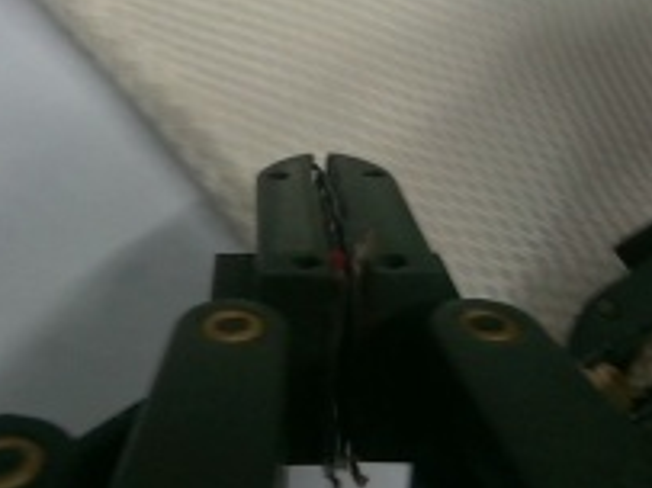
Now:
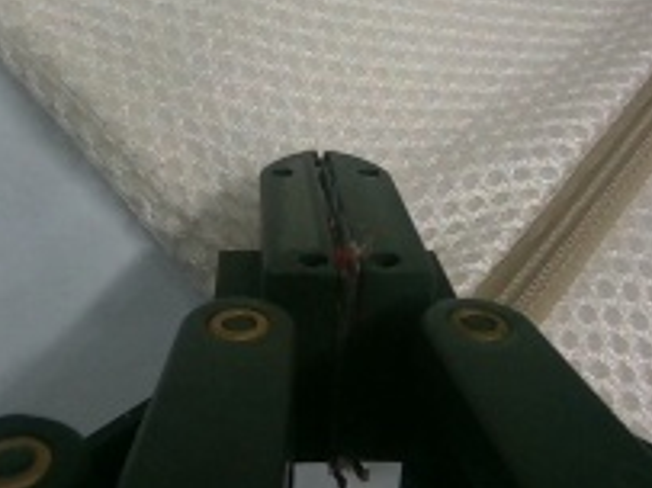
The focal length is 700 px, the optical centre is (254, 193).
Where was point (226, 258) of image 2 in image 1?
on the gripper
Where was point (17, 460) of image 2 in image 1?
on the gripper
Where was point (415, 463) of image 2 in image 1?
on the gripper
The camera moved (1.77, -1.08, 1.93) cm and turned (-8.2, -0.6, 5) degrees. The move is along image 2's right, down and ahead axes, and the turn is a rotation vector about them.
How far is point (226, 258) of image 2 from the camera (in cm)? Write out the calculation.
In image 1: it moves with the camera, so can't triangulate
Depth ~ 8.7 cm
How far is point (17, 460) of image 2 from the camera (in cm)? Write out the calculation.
In image 1: it moves with the camera, so can't triangulate
Depth ~ 5.7 cm
